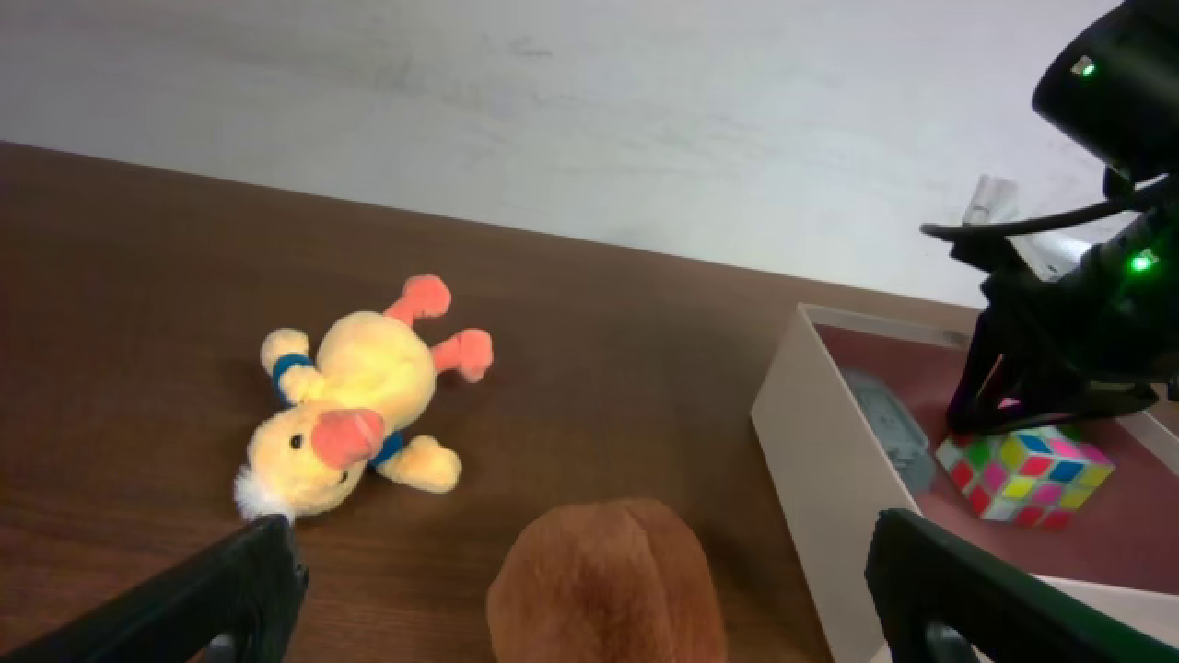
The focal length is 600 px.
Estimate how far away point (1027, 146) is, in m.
0.59
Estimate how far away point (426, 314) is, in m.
0.34
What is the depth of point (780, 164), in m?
0.59
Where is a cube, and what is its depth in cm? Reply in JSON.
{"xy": [1025, 472], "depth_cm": 34.5}
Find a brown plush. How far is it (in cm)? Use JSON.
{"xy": [599, 597], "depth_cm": 18.8}
